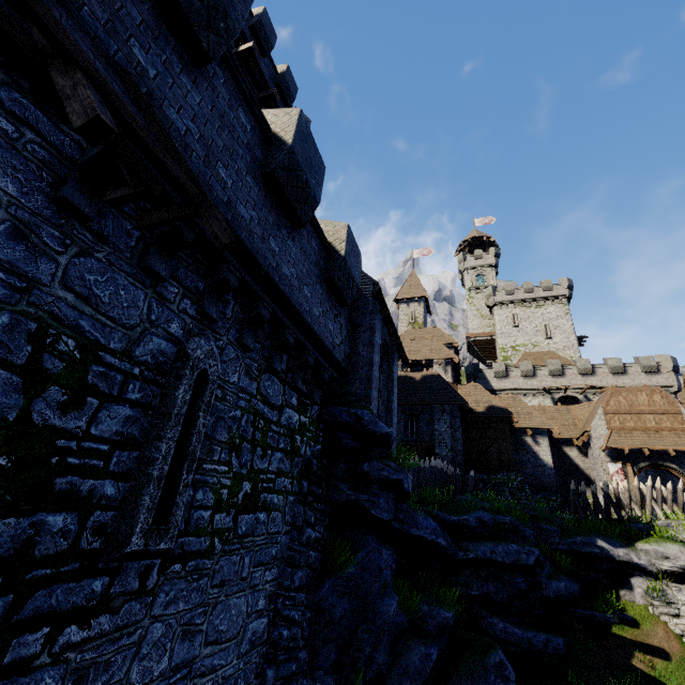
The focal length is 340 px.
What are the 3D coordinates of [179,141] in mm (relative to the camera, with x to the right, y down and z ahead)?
(-2029, -2495, 4258)

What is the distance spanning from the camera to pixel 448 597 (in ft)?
33.1

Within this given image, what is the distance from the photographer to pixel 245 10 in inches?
195

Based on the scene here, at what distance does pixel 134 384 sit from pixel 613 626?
62.9 ft

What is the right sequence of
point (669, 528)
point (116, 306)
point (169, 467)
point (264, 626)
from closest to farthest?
point (116, 306)
point (169, 467)
point (264, 626)
point (669, 528)

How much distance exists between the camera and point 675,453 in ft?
74.3

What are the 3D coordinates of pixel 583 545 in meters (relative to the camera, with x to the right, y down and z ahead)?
(10.20, 8.57, 14.48)

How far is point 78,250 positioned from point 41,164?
2.58 ft

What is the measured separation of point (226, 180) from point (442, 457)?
66.5 feet

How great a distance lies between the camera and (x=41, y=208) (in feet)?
10.3

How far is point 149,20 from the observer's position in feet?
12.9

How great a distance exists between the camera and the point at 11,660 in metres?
2.72

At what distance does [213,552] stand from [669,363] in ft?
161

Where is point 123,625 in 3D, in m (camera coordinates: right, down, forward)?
(-2.30, 2.97, 3.60)

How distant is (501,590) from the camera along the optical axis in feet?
37.2

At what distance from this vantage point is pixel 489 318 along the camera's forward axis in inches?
2169

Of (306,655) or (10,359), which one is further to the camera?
(306,655)

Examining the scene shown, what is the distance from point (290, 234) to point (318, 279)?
1.50 meters

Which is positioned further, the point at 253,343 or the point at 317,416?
the point at 317,416

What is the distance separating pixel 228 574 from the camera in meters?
5.16

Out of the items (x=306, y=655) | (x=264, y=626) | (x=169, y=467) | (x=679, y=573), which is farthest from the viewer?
(x=679, y=573)

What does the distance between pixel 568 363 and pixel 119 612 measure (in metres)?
51.3

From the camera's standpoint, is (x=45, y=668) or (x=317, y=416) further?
(x=317, y=416)
